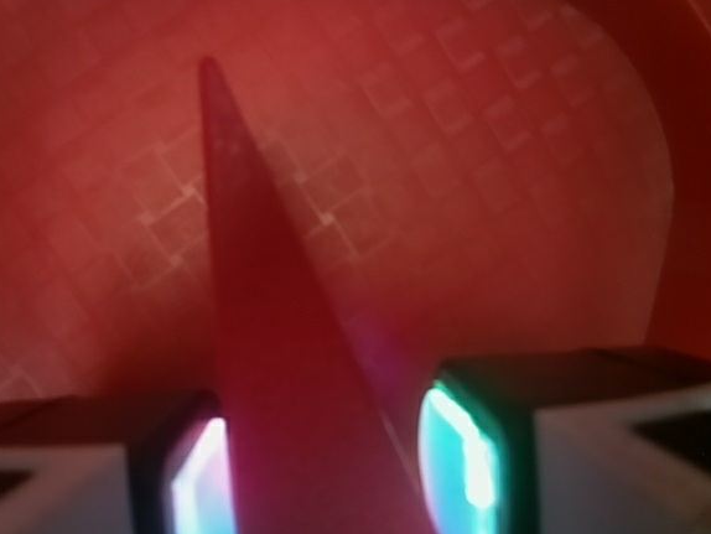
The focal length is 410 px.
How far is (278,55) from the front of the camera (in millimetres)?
71

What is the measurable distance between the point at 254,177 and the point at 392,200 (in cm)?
2.5

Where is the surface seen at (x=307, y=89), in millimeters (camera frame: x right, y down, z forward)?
(-8, -32, 73)

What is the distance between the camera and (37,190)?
0.065 meters

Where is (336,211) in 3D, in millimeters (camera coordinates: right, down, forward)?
(-3, -10, 75)

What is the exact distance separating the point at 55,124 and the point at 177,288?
0.116ft

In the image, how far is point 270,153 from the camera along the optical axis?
0.072 metres

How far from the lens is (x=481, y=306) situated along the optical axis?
81 mm

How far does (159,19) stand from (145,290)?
0.157 ft

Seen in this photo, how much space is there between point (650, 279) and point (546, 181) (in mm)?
32

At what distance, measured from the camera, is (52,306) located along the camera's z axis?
0.066m

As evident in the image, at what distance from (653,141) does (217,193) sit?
8.9cm

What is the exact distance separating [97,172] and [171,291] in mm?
24

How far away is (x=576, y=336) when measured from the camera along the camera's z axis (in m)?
0.085

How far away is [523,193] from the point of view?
8.1 centimetres

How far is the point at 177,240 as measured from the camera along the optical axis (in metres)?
0.070

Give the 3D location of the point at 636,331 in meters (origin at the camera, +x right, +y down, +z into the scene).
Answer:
(0.060, 0.014, 0.087)

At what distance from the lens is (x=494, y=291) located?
81 millimetres
